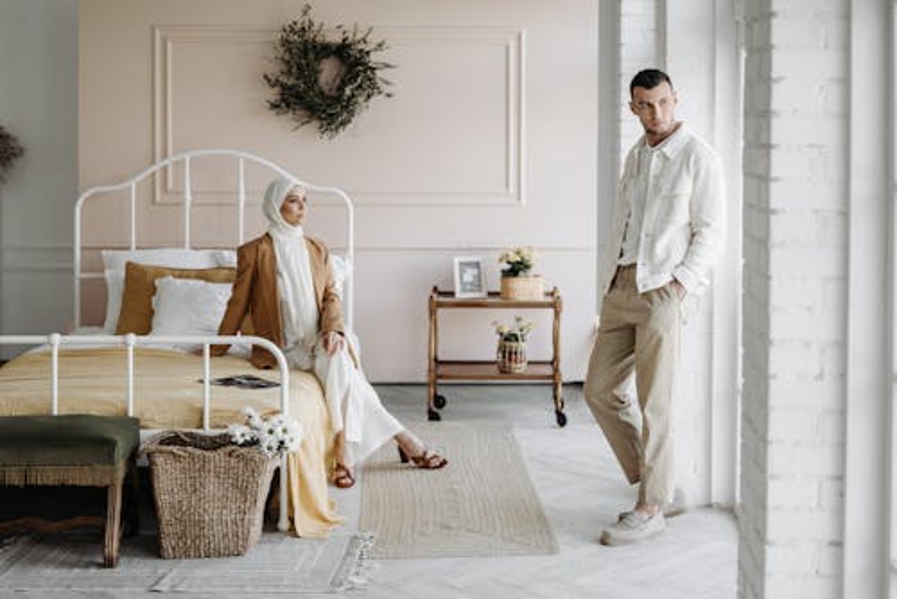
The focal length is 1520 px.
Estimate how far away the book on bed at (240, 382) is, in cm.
559.4
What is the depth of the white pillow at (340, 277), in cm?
731.6
